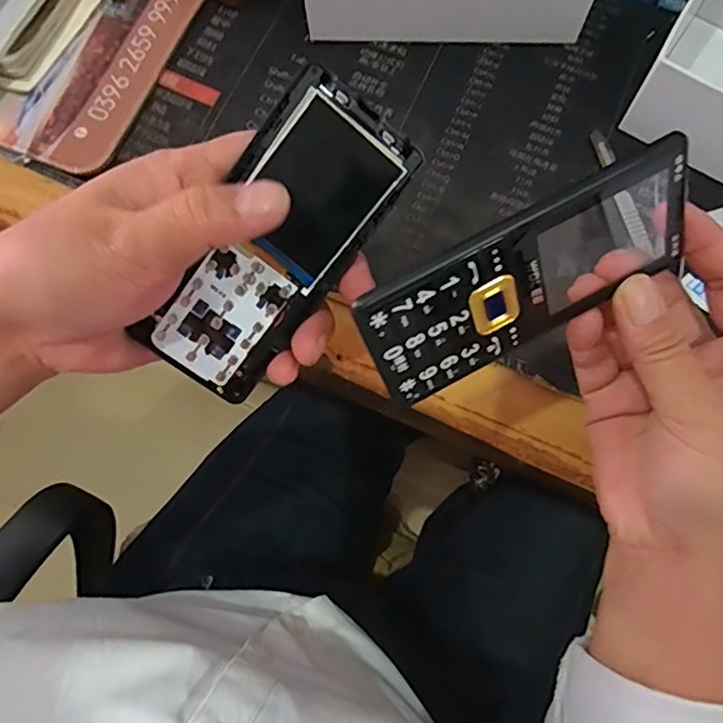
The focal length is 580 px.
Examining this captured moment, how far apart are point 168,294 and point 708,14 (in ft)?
1.209

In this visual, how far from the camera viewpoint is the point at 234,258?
0.227m

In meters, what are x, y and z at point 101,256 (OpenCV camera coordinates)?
(-0.087, -0.035, 0.197)

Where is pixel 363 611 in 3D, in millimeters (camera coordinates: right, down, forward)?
(2, 214, 493)

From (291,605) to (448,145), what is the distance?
0.296 metres

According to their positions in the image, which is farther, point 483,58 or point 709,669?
point 483,58

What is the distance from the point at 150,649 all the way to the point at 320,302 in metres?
0.162

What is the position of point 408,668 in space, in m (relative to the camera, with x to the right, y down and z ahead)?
(0.038, 0.250, 0.467)

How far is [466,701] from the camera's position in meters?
0.453

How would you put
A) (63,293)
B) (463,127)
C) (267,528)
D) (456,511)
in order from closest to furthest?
(63,293)
(463,127)
(267,528)
(456,511)

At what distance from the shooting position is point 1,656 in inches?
8.55

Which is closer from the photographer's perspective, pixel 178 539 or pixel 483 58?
pixel 483 58

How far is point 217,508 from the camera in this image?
1.705 ft

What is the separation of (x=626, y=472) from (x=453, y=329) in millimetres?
99

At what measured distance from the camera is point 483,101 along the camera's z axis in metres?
0.354

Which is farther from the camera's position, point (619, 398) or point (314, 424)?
point (314, 424)

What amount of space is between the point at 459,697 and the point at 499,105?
1.426 ft

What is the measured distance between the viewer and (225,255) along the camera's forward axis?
22.6cm

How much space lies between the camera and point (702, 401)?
204 mm

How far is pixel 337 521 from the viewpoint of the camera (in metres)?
0.527

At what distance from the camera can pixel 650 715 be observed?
227mm

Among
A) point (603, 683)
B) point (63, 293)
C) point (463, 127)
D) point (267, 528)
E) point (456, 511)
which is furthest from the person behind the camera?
point (456, 511)

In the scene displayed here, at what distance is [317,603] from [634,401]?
0.230 meters
